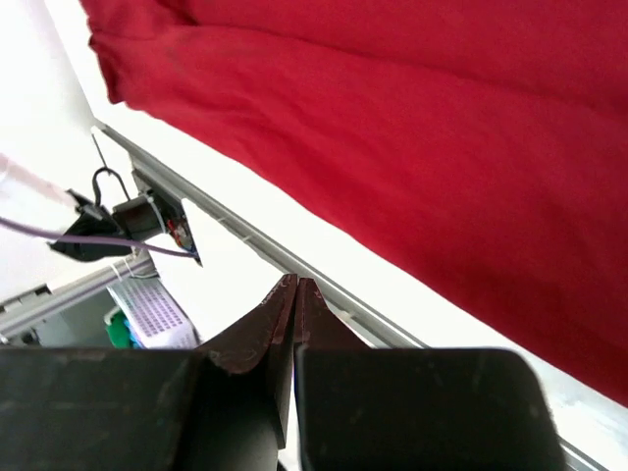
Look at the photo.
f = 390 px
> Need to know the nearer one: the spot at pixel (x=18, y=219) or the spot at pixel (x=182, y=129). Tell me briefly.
Closer: the spot at pixel (x=182, y=129)
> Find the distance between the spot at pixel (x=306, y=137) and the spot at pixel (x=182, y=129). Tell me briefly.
Straight line: 18.7 centimeters.
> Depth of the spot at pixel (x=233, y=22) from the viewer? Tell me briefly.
That's 23.7 centimeters.
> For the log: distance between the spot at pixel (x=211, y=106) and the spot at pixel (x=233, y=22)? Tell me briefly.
I'd say 6.8 centimeters.
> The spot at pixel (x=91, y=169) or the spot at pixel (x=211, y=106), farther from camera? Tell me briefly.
the spot at pixel (x=91, y=169)
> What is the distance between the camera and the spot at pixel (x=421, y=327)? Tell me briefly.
23.3 centimeters.
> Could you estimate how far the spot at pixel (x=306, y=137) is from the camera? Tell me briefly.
22.8 centimeters from the camera.
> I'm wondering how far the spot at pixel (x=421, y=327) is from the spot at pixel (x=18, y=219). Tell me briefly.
Best guess: 45.7 centimeters.
